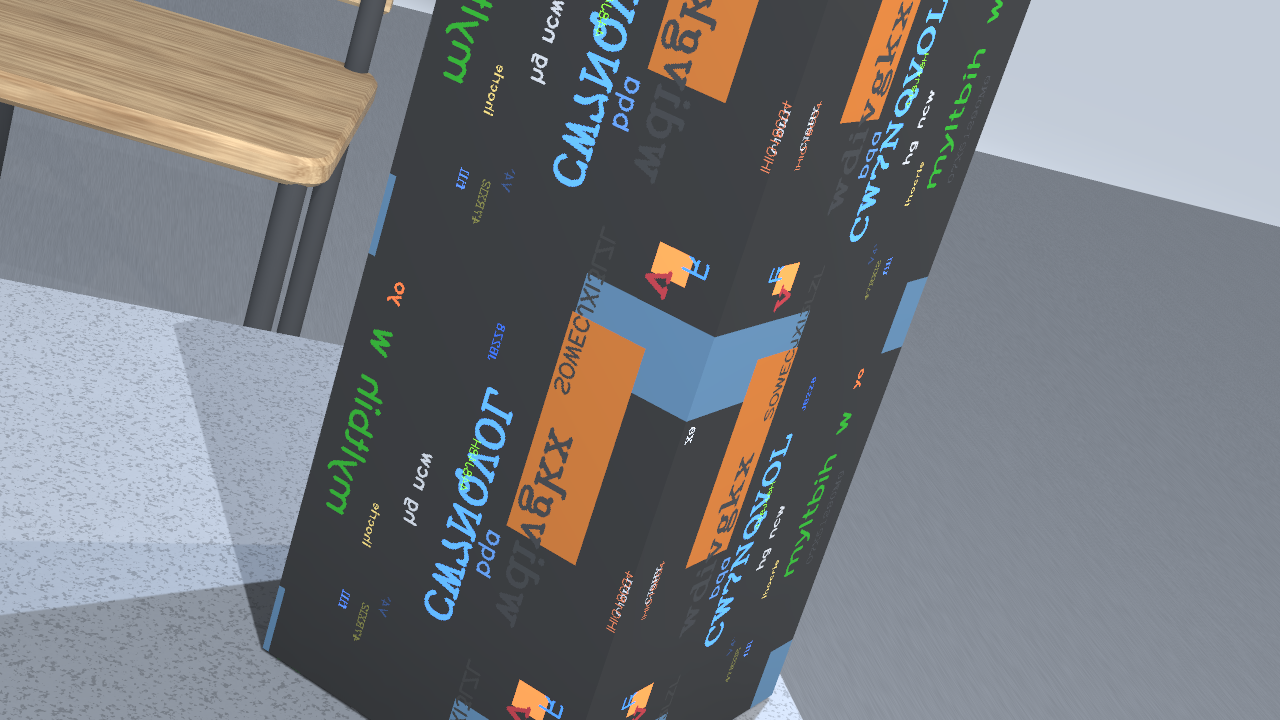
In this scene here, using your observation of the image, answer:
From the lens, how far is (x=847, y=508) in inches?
107.82

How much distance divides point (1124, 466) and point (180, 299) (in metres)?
1.541

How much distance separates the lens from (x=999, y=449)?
10.335ft

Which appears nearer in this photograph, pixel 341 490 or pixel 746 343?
pixel 746 343

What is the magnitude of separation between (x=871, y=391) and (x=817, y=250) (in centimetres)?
6.6

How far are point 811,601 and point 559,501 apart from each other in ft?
6.884

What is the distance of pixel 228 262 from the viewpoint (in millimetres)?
2896

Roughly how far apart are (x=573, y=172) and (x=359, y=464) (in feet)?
0.253

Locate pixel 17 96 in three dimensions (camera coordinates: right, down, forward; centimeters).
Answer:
(-58.7, -24.9, 187.8)

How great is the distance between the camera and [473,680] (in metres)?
0.380

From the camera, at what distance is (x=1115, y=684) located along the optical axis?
8.114 ft

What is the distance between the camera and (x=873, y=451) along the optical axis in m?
2.973

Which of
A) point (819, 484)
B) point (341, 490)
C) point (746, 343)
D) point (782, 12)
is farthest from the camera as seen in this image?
point (819, 484)

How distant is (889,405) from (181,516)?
2.783 meters

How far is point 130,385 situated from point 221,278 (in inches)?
93.51

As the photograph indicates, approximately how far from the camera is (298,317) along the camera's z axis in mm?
2366

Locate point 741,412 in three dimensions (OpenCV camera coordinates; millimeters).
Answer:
(19, 10, 365)

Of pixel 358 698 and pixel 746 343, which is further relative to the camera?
pixel 358 698

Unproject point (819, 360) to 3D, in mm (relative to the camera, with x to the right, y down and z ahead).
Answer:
(35, 0, 387)

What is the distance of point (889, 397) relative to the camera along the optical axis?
10.573ft

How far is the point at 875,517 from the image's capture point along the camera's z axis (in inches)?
107.83

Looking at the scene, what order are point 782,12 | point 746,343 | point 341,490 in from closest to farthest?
point 782,12 < point 746,343 < point 341,490
